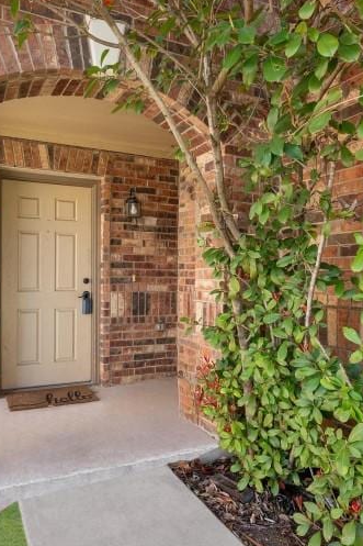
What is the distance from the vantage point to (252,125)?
264 centimetres

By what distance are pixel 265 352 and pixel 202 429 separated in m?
1.23

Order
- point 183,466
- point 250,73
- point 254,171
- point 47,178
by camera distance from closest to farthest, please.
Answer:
point 250,73
point 254,171
point 183,466
point 47,178

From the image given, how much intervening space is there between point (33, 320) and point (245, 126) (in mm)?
2628

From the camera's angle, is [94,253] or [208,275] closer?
[208,275]

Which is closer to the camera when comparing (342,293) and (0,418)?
(342,293)

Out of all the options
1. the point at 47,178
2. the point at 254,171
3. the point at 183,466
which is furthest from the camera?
the point at 47,178

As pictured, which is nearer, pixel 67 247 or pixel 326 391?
pixel 326 391

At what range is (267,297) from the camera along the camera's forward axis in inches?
73.7

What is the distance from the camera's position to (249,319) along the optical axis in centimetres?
213

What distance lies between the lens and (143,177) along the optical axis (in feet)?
14.3

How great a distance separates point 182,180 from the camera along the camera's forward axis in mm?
3240

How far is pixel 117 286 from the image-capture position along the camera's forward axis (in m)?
4.23

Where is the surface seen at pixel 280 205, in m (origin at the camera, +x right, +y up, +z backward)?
(0.39, 0.27, -1.75)

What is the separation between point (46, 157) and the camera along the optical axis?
12.6 ft

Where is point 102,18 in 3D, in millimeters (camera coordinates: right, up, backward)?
(-318, 1019, -1680)

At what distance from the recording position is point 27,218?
3879 millimetres

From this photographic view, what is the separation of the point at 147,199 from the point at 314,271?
2.90 meters

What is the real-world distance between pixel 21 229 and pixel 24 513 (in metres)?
2.63

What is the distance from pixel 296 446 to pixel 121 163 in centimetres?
324

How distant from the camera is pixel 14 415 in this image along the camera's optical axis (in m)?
3.13

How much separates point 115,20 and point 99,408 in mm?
2690

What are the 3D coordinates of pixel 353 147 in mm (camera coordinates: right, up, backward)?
(845, 618, -2183)
